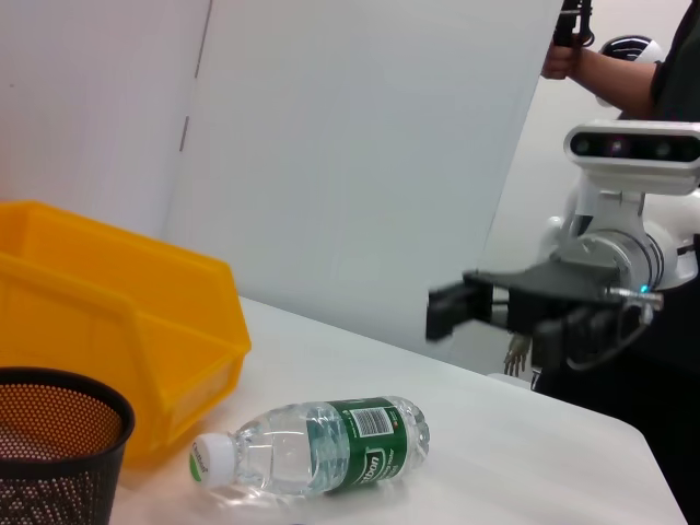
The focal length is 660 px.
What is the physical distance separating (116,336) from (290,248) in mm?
465

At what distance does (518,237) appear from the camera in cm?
250.3

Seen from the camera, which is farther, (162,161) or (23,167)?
(162,161)

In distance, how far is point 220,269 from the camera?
20.78 inches

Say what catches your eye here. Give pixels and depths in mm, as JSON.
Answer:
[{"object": "green label", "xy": [366, 438], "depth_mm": 456}, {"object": "bottle", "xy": [317, 446], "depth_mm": 439}]

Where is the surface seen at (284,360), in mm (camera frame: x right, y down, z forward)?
(-59, 98, 684)

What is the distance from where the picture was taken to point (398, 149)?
0.817 m

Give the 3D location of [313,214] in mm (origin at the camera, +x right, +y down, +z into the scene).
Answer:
(-37, -64, 849)

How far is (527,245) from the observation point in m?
2.486

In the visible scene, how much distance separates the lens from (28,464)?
0.253 m

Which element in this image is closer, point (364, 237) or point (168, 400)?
point (168, 400)

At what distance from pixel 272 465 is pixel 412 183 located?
47.5 centimetres

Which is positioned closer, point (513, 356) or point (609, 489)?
point (609, 489)

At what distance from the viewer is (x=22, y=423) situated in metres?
0.325

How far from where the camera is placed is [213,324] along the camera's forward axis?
534mm

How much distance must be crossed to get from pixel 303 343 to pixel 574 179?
1899mm

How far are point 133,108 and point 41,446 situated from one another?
0.472m

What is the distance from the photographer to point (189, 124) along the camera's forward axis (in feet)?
2.781
